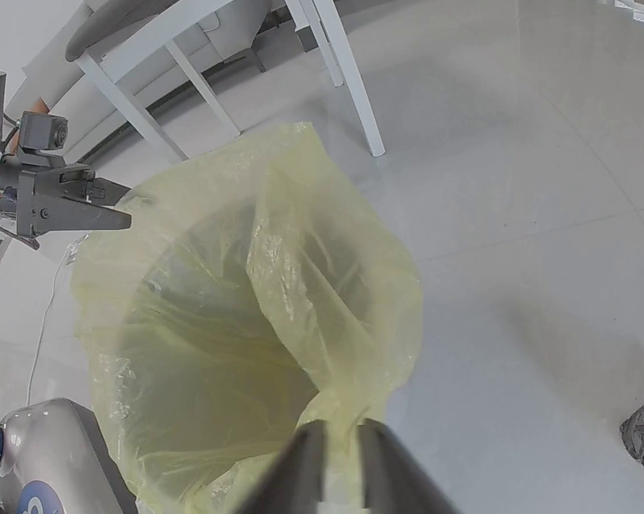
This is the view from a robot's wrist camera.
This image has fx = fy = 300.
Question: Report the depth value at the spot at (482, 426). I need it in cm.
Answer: 27.8 cm

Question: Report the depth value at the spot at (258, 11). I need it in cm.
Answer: 111.4 cm

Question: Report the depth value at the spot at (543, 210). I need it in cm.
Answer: 37.1 cm

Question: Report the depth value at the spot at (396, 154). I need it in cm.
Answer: 55.2 cm

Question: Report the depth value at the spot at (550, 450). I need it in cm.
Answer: 22.9 cm

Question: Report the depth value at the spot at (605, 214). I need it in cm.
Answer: 32.3 cm

